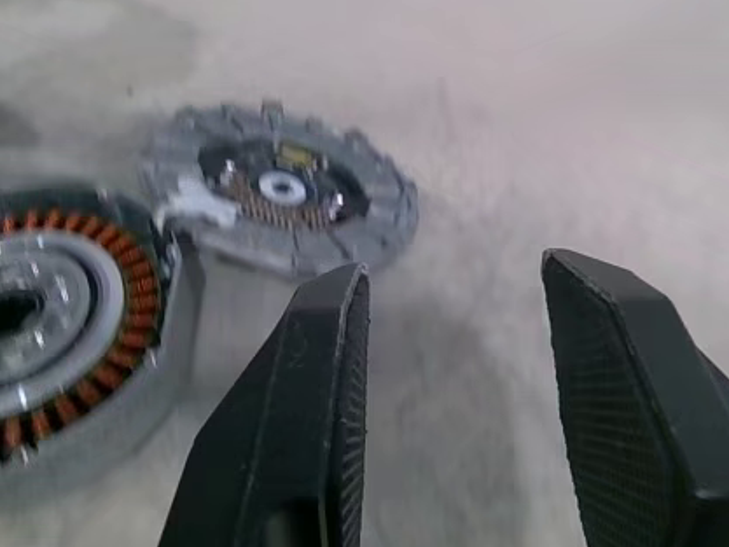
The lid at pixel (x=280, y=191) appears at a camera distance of 20.0 cm.
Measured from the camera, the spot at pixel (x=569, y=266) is 8.8 cm away.
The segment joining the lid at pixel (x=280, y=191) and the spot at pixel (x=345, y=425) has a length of 14.0 cm.
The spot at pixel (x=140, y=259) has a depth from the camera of 17.1 cm.
